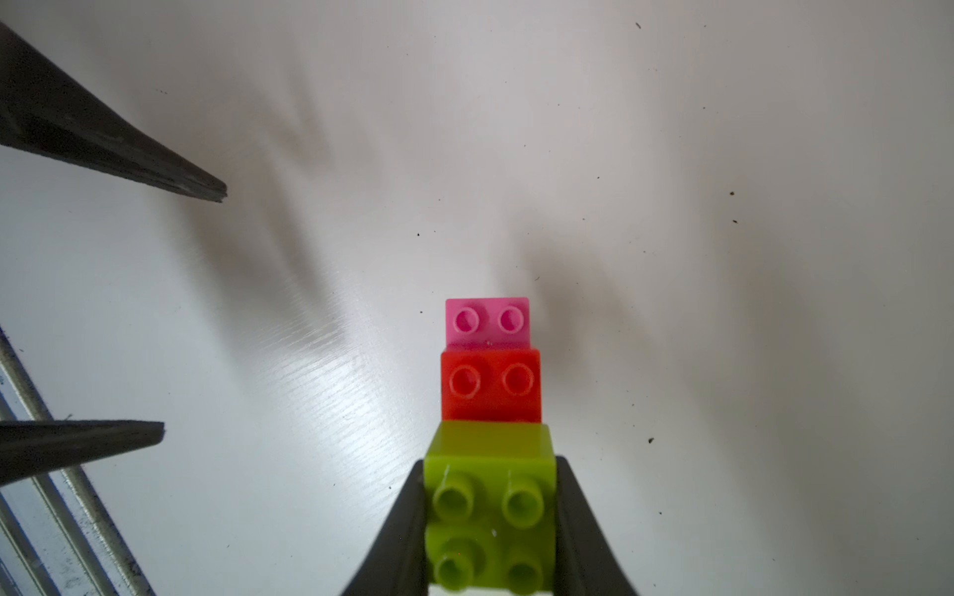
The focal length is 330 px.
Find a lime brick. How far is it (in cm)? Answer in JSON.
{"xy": [488, 462], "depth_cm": 7.8}
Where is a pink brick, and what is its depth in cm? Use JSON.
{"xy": [485, 321], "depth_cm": 11.0}
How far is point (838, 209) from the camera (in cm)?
23.1
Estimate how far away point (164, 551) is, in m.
0.212
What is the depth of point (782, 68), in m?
0.226
